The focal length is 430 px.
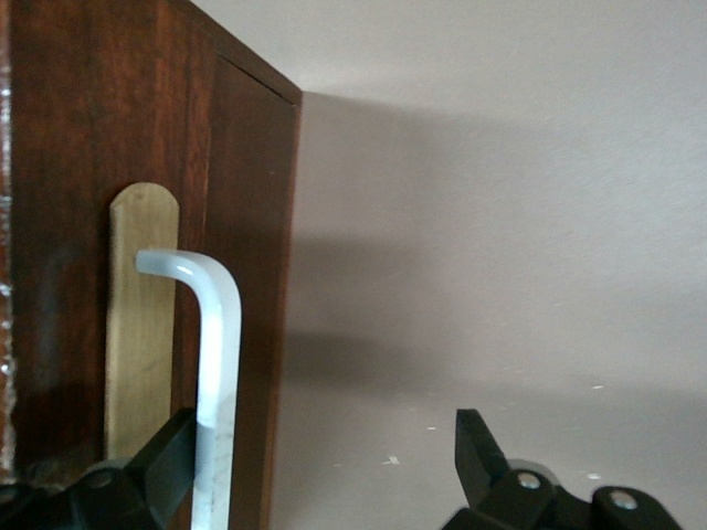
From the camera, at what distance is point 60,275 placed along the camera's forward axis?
119 millimetres

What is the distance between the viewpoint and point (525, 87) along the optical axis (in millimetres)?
237

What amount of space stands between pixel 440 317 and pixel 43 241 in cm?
20.5

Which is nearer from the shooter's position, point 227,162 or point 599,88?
point 227,162

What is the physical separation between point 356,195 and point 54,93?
17.6 centimetres

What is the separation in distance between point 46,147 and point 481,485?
14.9 centimetres

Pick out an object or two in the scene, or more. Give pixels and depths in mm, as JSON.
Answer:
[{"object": "white handle", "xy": [215, 375], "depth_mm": 135}, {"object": "pale strip", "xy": [138, 320], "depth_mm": 144}]

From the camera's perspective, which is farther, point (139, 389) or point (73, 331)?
point (139, 389)

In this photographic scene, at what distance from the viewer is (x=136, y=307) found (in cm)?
14.2

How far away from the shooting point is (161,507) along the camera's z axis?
87 mm

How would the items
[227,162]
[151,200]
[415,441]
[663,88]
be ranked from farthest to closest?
[415,441] > [663,88] > [227,162] > [151,200]

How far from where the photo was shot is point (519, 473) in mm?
109

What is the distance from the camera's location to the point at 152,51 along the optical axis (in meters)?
0.142

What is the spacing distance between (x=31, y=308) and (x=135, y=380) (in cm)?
4.4

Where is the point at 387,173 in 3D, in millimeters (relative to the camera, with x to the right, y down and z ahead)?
(19, -59, 262)

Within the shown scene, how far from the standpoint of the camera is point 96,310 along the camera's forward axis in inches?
5.22

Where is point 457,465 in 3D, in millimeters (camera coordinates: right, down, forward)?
(35, 68, 148)

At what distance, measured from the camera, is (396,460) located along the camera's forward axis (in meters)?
0.282
